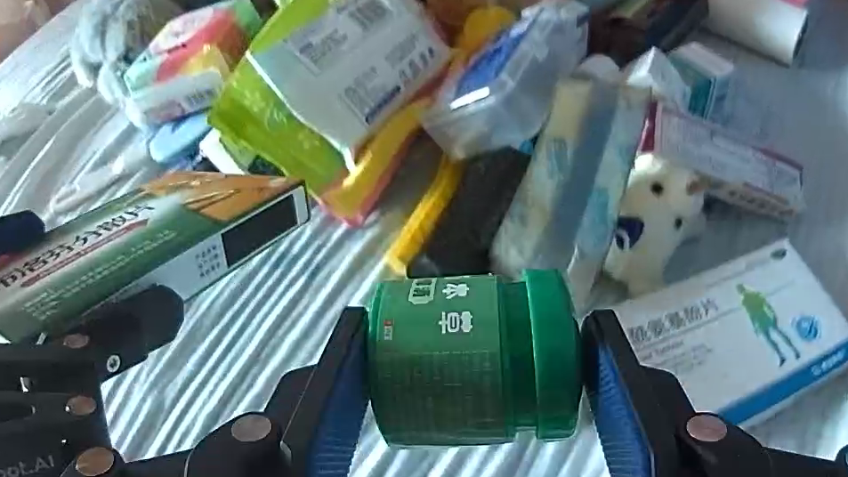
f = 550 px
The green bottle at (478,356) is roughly 43 mm across.
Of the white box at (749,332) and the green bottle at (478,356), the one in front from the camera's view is the green bottle.
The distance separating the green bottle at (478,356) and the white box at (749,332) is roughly 149 mm.
